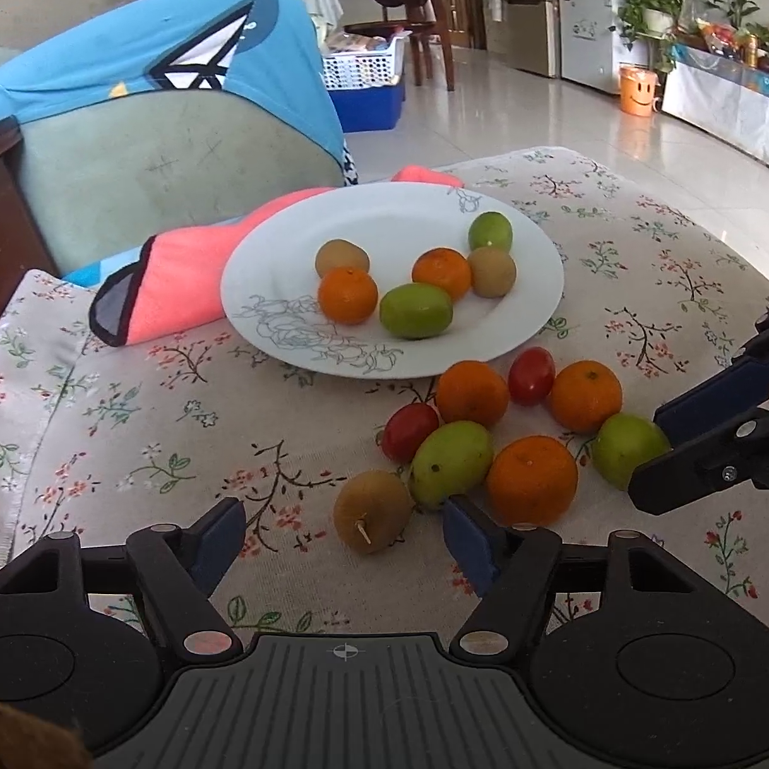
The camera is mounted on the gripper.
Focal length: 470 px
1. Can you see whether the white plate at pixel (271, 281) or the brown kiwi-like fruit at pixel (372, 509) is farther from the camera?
The white plate lies farther out.
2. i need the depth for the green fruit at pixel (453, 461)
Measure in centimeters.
16.2 centimeters or so.
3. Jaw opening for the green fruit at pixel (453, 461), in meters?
Somewhere near 0.025 meters.
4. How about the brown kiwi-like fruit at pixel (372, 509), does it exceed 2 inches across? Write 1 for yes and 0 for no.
0
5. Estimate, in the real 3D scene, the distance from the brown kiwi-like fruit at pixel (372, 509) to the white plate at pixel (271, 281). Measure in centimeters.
~16.9 centimeters
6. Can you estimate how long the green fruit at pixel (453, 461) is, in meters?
That's around 0.036 meters.
